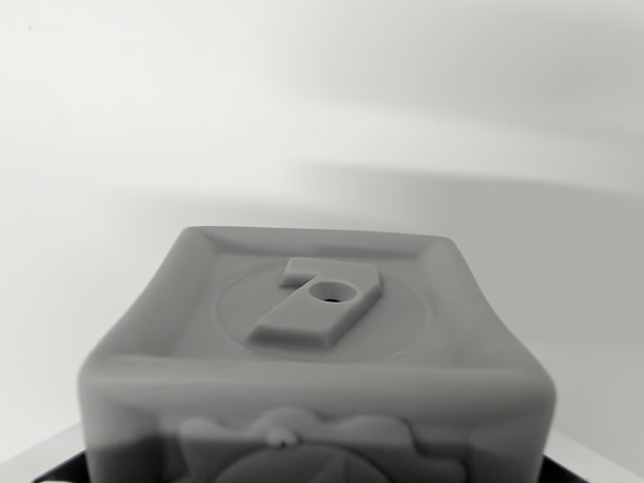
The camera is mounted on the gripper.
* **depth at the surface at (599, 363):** 209 millimetres
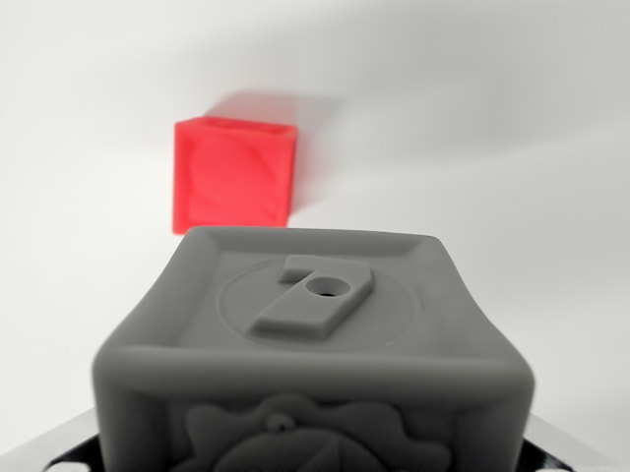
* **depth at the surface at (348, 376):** 69 millimetres
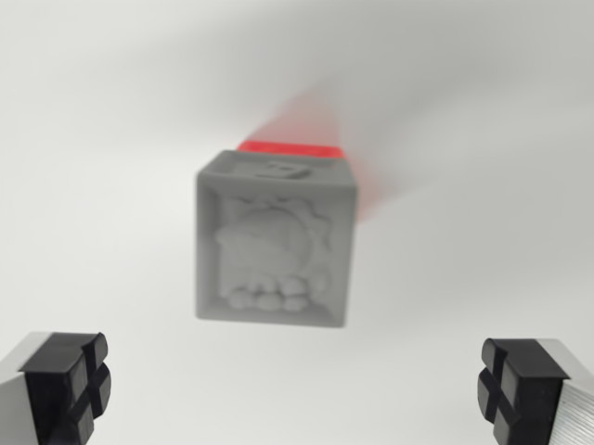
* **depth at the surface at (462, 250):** 275 millimetres
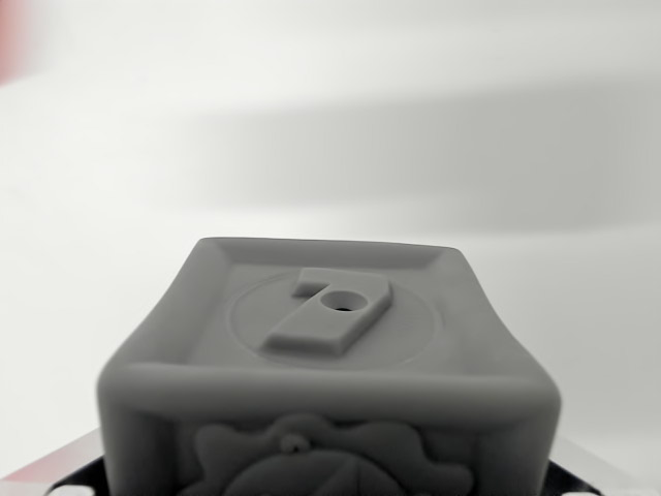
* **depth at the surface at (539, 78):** 231 millimetres
